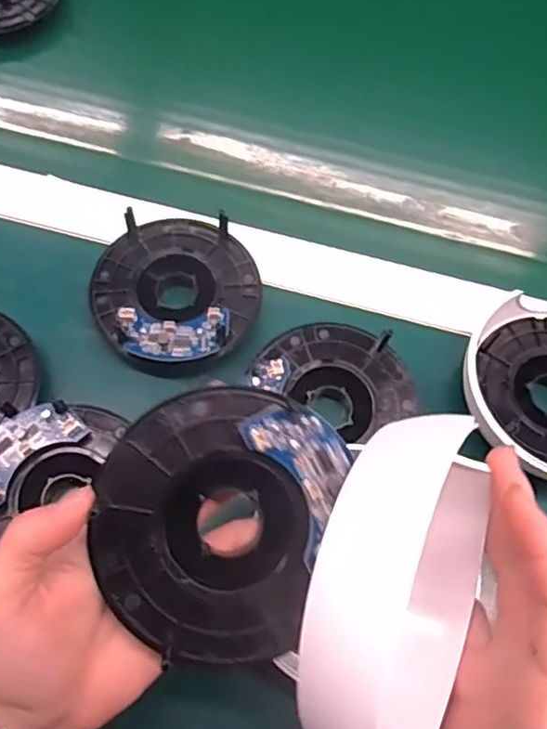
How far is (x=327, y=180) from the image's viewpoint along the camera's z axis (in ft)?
1.458

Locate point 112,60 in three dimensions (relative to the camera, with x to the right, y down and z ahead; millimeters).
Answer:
(-269, -507, 1049)

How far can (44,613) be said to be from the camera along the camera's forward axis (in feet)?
0.687

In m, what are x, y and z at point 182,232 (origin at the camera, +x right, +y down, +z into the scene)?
(-0.059, -0.084, 0.399)

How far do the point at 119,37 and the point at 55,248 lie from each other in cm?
77.7

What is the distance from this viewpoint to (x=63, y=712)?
218mm

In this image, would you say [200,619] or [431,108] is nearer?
[200,619]

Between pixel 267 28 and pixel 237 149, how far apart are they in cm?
77.1

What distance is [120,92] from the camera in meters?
1.099

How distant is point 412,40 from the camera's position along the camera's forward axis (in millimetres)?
1060

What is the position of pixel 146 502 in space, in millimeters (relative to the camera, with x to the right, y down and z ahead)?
(-48, 52, 228)

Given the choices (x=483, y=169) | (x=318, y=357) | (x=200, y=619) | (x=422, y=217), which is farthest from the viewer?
(x=483, y=169)

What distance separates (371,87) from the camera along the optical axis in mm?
1114

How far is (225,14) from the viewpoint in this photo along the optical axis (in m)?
1.058

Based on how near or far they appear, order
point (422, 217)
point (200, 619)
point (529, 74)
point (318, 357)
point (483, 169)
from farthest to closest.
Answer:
point (483, 169) > point (529, 74) > point (422, 217) > point (318, 357) > point (200, 619)

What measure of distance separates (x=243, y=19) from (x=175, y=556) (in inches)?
42.31

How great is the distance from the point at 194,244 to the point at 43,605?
247 mm

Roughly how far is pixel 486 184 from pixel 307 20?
0.429 meters

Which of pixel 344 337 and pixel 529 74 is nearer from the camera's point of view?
pixel 344 337

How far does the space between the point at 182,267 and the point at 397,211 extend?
0.160 meters

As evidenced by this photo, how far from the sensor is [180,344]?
0.356m

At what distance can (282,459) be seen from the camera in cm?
22.8
